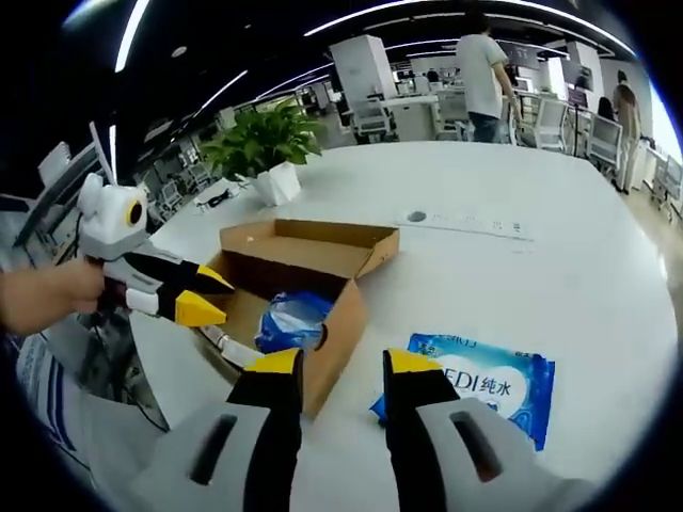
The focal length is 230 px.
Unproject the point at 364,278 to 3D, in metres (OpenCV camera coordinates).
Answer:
(0.035, 0.045, 0.363)

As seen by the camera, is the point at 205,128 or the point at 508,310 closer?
the point at 508,310

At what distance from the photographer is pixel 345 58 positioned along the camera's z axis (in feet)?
12.48

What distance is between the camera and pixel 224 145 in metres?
0.55

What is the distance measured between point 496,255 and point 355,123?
10.832 ft

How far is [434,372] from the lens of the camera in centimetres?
7.5

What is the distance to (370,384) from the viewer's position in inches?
9.07

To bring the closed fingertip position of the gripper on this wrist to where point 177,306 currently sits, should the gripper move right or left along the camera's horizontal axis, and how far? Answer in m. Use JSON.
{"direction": "left", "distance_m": 0.152}

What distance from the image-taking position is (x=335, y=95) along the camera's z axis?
4.79 metres

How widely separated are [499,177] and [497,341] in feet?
1.56

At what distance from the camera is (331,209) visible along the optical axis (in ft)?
1.90

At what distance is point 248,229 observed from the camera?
0.45 m

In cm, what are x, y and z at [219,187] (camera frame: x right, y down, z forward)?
(-82.3, -42.8, 129.3)

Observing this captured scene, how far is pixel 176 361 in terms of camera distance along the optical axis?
320 millimetres

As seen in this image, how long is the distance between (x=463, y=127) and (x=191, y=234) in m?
2.21

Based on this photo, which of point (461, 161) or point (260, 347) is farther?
point (461, 161)

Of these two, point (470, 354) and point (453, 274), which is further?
point (453, 274)

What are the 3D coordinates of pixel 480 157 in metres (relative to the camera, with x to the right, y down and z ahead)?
(0.458, -0.312, 0.597)

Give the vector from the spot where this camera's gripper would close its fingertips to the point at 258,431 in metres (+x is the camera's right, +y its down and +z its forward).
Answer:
(-0.035, -0.004, -0.082)

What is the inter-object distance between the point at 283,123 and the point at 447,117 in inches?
98.06

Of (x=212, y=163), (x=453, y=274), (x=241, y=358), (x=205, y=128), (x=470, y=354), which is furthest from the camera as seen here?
(x=205, y=128)

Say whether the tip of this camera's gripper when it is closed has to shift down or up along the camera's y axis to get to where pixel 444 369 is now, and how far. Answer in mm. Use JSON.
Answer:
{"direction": "down", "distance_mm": 63}

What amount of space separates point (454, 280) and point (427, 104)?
124.43 inches

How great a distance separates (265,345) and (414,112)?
123.75 inches

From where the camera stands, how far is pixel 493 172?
508 millimetres

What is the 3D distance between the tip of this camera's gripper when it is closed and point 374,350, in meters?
0.16

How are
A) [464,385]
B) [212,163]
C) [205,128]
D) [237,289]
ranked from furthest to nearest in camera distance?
[205,128]
[212,163]
[237,289]
[464,385]
